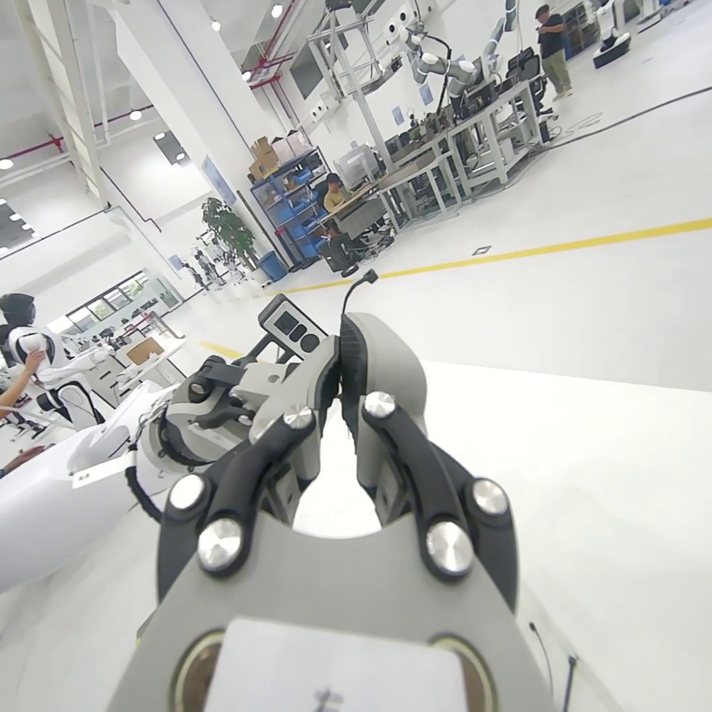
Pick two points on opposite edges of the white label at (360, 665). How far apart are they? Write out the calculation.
True size ≈ 3.6 cm
Opposite edges: (217, 665), (460, 665)
Apparent size = 460 - 217 = 243 px
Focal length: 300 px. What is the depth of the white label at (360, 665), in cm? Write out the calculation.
Depth = focal length * true size / apparent size = 300 * 3.6 / 243 = 4.4 cm
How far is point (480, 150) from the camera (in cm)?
337.6
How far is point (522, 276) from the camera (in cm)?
188.0
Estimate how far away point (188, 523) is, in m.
0.065
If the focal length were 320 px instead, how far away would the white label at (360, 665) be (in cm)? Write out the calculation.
Depth = focal length * true size / apparent size = 320 * 3.6 / 243 = 4.7 cm
